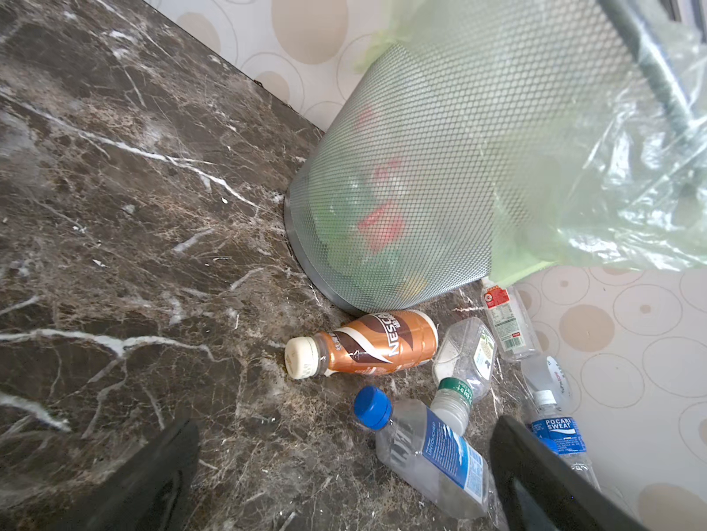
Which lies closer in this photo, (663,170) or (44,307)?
(663,170)

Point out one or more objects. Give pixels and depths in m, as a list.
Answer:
- blue-capped bottle (427, 452): 0.258 m

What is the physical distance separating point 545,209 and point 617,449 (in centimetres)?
71.6

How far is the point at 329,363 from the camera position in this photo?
0.26m

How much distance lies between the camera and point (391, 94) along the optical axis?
0.723ft

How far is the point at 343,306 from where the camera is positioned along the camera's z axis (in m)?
0.33

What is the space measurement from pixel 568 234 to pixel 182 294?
0.27 meters

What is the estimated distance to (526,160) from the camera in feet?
0.57

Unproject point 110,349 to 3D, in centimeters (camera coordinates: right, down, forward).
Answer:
(-15.7, 5.1, 18.5)

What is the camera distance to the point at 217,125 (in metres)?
0.33

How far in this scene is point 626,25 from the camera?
135 millimetres

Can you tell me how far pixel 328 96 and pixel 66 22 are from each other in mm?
318

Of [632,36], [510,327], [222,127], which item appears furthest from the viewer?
[510,327]

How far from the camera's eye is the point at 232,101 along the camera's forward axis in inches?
14.44

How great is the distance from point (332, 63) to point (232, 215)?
0.978 feet

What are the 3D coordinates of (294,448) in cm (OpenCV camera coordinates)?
(-4.8, 13.8, 23.7)

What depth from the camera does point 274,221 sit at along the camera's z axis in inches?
12.95

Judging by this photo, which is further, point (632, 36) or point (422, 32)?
point (422, 32)
